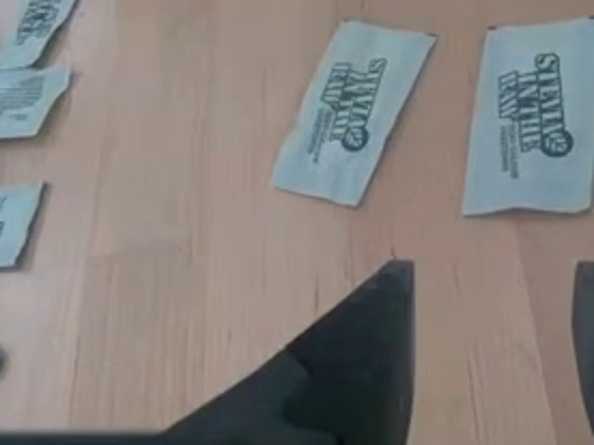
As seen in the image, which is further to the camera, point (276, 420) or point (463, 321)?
point (463, 321)

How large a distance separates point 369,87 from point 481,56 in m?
0.037

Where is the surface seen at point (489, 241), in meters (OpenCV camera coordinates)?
(0.051, 0.005, 0.178)

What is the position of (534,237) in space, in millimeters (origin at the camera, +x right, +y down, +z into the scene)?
(61, 4, 173)

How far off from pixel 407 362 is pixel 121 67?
0.223m

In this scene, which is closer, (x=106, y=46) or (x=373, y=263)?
(x=373, y=263)

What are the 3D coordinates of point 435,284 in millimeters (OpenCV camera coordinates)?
(37, 16, 181)

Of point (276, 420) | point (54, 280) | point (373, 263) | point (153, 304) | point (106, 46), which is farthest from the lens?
point (106, 46)

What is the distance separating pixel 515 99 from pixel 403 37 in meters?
0.047

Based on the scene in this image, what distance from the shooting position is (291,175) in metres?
0.220

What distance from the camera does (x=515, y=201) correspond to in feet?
0.589

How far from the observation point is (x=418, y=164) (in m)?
0.199

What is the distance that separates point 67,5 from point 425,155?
0.638 feet

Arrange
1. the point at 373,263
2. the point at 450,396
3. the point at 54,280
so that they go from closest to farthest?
1. the point at 450,396
2. the point at 373,263
3. the point at 54,280

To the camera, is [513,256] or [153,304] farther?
[153,304]

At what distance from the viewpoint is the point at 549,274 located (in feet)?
0.547

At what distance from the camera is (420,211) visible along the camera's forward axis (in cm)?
19.3

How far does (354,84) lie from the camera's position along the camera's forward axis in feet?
0.731

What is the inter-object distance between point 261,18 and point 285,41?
0.70 inches

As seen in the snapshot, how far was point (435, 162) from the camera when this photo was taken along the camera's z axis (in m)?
0.196

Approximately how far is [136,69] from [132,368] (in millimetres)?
118

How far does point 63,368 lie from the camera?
0.768ft

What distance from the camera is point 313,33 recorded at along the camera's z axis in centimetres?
24.2
